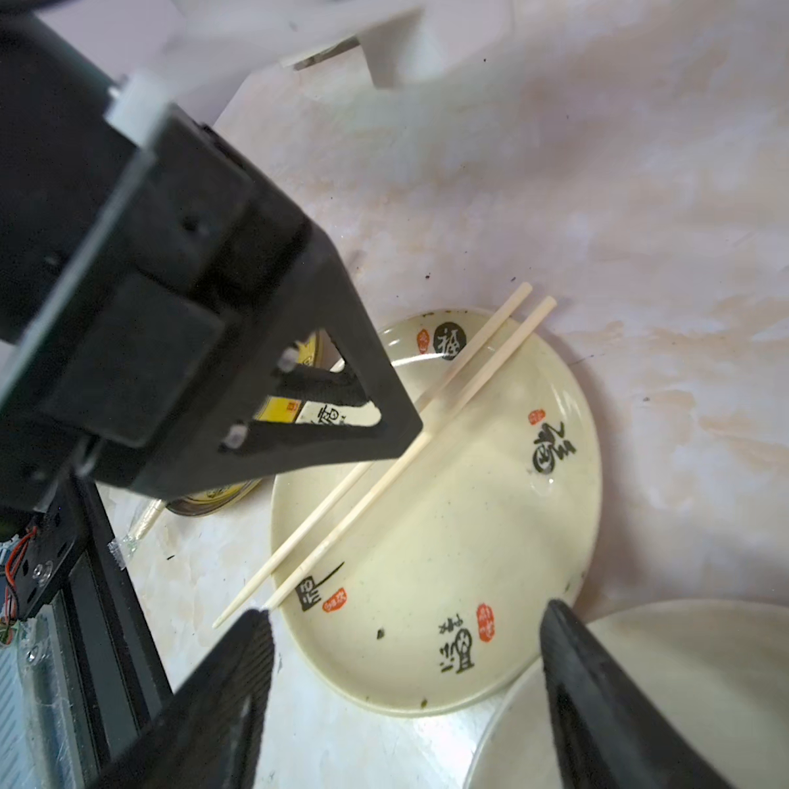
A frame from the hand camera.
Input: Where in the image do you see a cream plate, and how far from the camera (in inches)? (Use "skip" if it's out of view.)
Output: (472, 546), 6.7 inches
